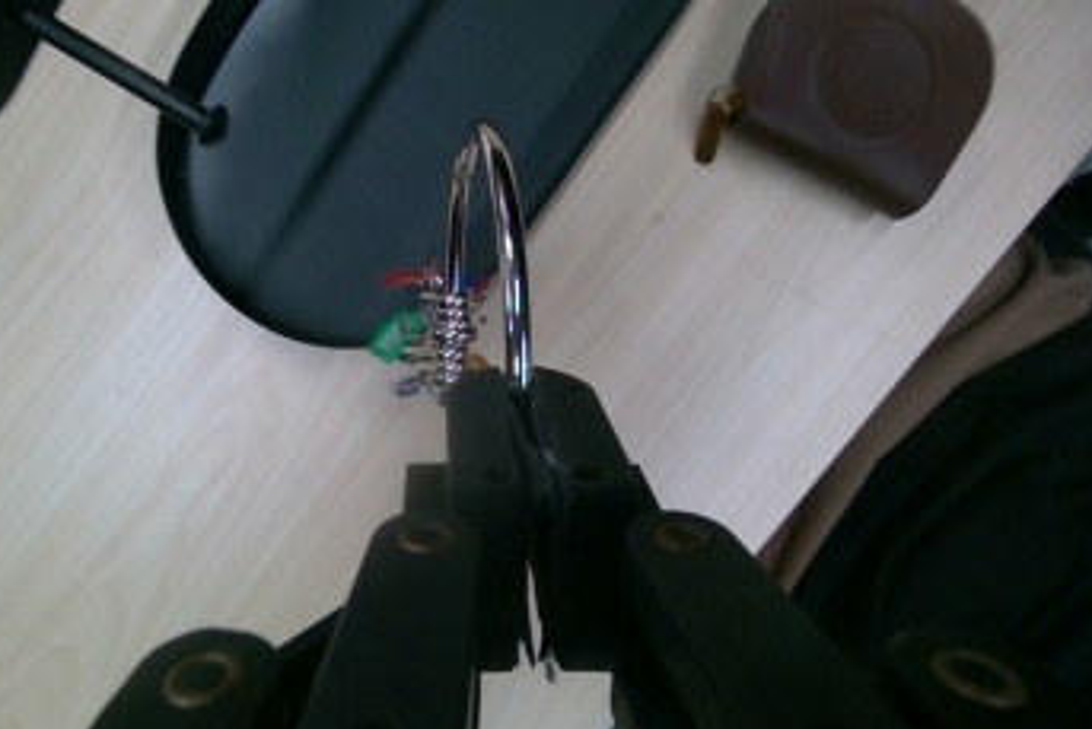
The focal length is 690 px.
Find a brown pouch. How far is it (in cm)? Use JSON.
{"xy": [864, 74], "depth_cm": 29.3}
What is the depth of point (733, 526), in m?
0.351
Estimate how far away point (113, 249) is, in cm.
30.5
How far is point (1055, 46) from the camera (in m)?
0.327
